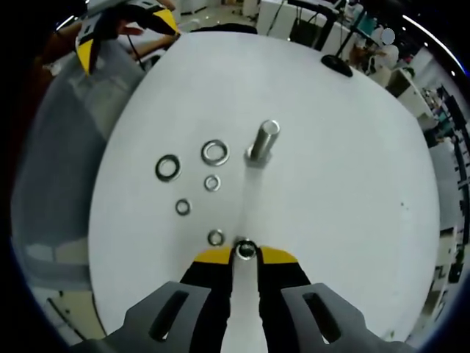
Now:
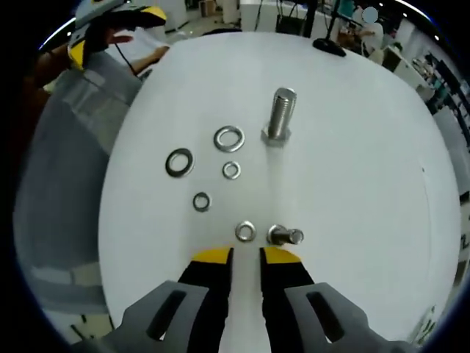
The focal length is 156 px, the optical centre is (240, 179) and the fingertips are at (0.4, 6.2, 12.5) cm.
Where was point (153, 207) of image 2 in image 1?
[141, 204]
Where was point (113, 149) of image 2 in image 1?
[109, 141]
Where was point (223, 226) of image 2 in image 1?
[199, 231]
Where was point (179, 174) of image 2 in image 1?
[167, 179]
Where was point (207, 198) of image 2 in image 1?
[188, 204]
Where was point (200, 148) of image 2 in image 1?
[188, 158]
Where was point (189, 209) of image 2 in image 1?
[172, 212]
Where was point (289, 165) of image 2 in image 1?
[265, 186]
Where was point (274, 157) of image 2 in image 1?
[253, 176]
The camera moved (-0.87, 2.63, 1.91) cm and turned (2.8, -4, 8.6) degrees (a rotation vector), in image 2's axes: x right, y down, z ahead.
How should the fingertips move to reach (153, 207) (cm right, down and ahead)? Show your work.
Match in image 1: (141, 204)
Lens distortion: too large to triangulate
Estimated depth ≈ 14.9 cm
Right of the camera ≈ -9.6 cm
Down from the camera ≈ 3.0 cm
Offset = (right, down, depth) − fingertips = (-9.6, 3.0, 14.9) − (0.4, 6.2, 12.5) = (-10.0, -3.2, 2.4) cm
Is that point where the fingertips would close? no
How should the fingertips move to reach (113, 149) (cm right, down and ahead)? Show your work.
Match in image 1: (109, 141)
Lens distortion: too large to triangulate
Estimated depth ≈ 18.1 cm
Right of the camera ≈ -20.1 cm
Down from the camera ≈ -4.6 cm
Offset = (right, down, depth) − fingertips = (-20.1, -4.6, 18.1) − (0.4, 6.2, 12.5) = (-20.5, -10.8, 5.6) cm
Is that point where the fingertips would close? no
